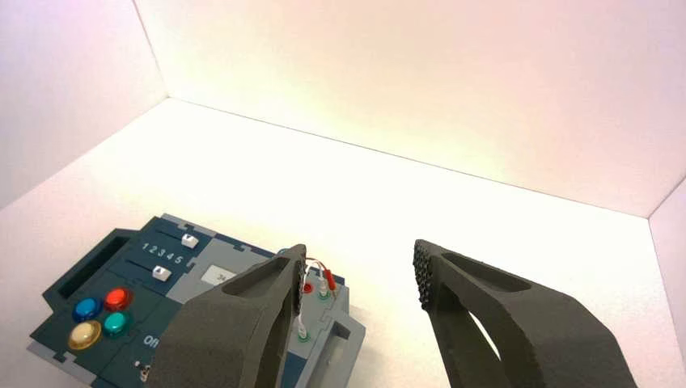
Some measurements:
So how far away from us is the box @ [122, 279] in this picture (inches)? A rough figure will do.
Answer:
around 17 in
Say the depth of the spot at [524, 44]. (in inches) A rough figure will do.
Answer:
around 20 in
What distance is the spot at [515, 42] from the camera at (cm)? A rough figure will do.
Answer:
around 52 cm
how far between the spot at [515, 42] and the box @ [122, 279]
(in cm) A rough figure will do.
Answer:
around 65 cm
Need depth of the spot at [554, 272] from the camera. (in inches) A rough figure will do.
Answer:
around 21 in
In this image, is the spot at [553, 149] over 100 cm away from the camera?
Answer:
no
